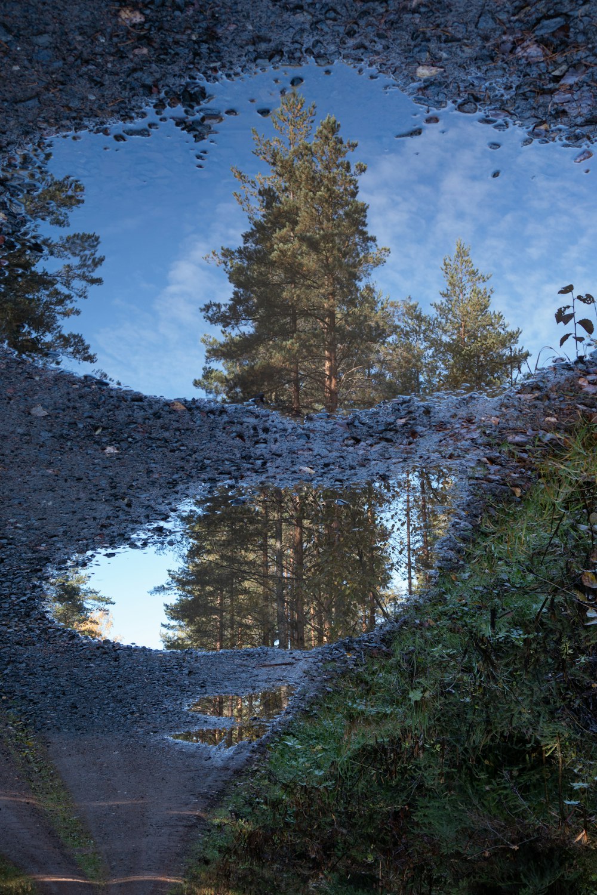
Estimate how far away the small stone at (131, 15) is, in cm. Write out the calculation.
Opposite edges: (119, 12), (143, 22)
True size ≈ 30.5 cm
Size in the image = √((143 - 119)² + (22 - 12)²) = 26 px
Focal length ≈ 560 px
Depth = focal length · true size / size in the image = 560 · 30.5 / 26 = 656.9 cm
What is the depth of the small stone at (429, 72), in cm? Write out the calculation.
Opposite edges: (415, 72), (443, 70)
True size ≈ 32.0 cm
Size in the image = √((443 - 415)² + (72 - 70)²) = 28 px
Depth = focal length · true size / size in the image = 560 · 32.0 / 28 = 640.0 cm
